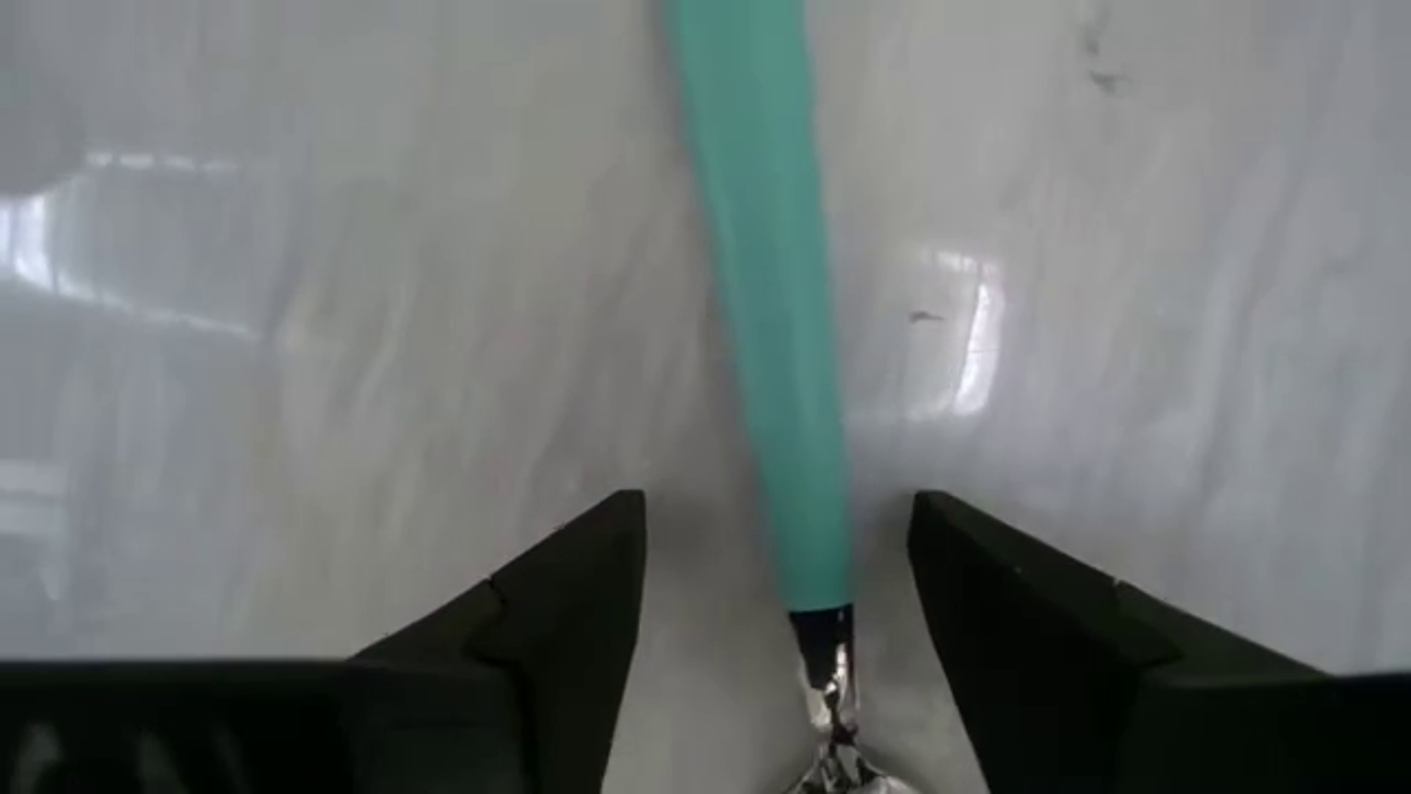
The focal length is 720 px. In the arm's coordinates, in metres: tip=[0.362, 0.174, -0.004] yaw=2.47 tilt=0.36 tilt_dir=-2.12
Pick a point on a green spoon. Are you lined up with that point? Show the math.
Green spoon: at (772, 331)
Spot straight below the gripper: (780, 524)
Error right in the picture ≈ -0.002 m
Error up in the picture ≈ 0.029 m
Picture right, in the arm's axes = (cos(yaw), sin(yaw)) = (cos(2.47), sin(2.47)) = (-0.783, 0.622)
Picture up, in the arm's axes = (-sin(yaw), cos(yaw)) = (-0.622, -0.783)
Move = error right · picture right + error up · picture up = -0.002 · (-0.783, 0.622) + 0.029 · (-0.622, -0.783) = (-0.016, -0.024) m
New position = tip + move = (0.362, 0.174) + (-0.016, -0.024) = (0.346, 0.150) m
Length of the move = √((-0.016)² + (-0.024)²) = 0.029 m
Lined up (within 0.02 m)? 0.029 ≥ 0.02, so no
